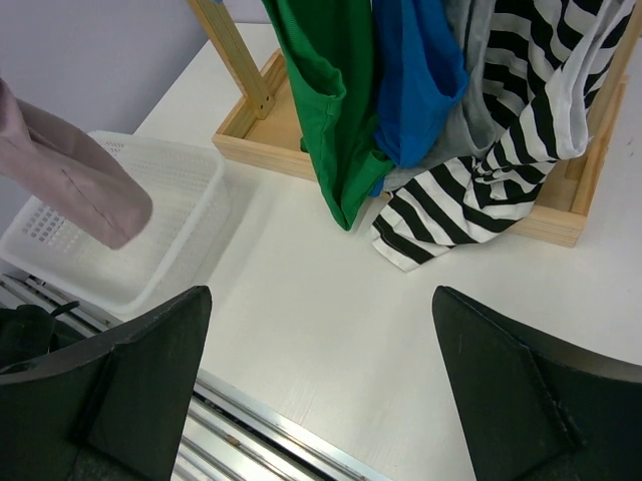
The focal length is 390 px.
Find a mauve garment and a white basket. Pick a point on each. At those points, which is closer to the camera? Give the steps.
Mauve garment: at (47, 154), depth ≈ 39.9 cm
White basket: at (103, 278), depth ≈ 66.2 cm
Comparison: 39.9 < 66.2
Answer: mauve garment
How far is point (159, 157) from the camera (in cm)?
64.6
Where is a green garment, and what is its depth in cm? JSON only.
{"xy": [326, 40], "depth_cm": 43.0}
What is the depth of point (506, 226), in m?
0.457
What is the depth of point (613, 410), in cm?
5.8
